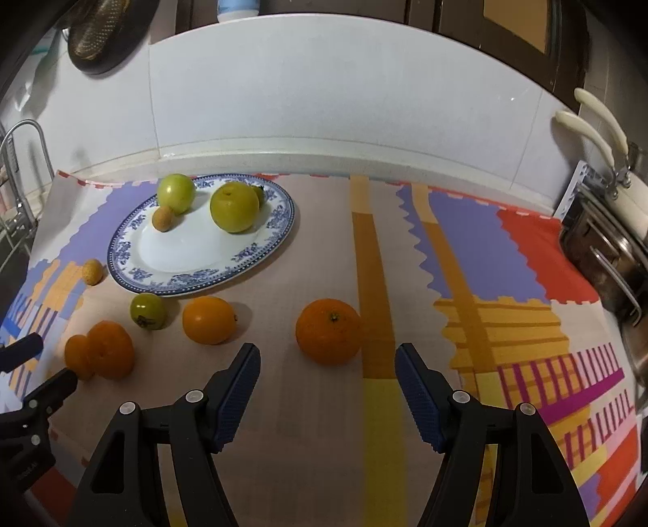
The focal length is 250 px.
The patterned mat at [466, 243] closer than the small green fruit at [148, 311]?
no
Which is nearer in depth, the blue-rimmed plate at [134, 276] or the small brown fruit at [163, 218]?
the blue-rimmed plate
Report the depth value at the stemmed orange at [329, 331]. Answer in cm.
~14 cm
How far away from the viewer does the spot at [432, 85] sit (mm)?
~231 mm
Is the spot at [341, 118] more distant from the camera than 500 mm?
no
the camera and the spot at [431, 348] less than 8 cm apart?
no
